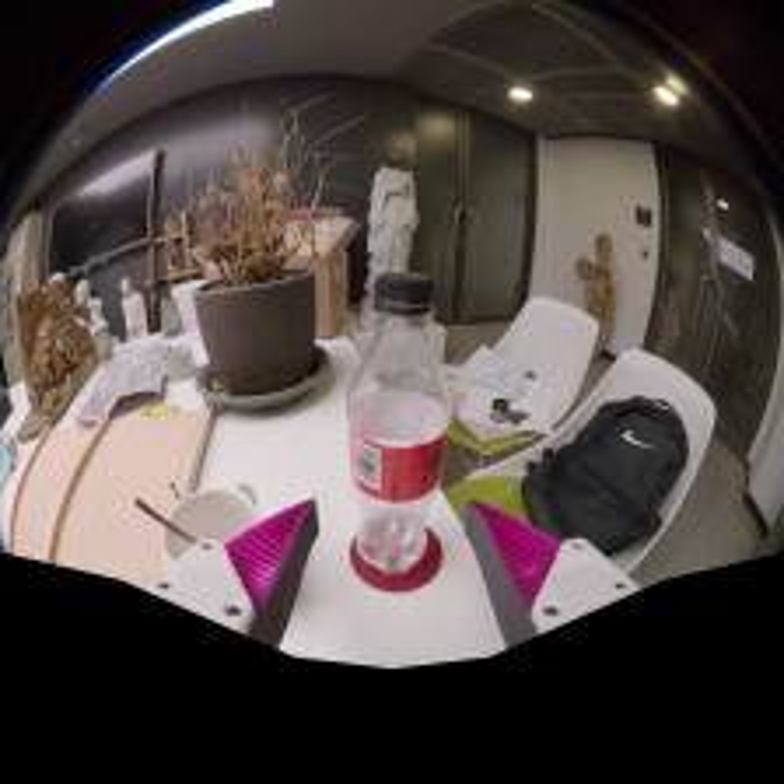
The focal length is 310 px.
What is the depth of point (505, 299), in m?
3.46
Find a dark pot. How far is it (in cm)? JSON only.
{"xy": [260, 337], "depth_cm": 42.9}
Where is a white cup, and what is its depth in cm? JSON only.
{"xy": [218, 516], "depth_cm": 22.1}
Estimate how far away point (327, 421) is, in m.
0.46
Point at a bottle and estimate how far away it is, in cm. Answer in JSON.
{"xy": [397, 404], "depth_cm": 14.1}
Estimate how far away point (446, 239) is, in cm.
283.3
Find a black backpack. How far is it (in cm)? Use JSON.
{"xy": [607, 484], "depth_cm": 51.6}
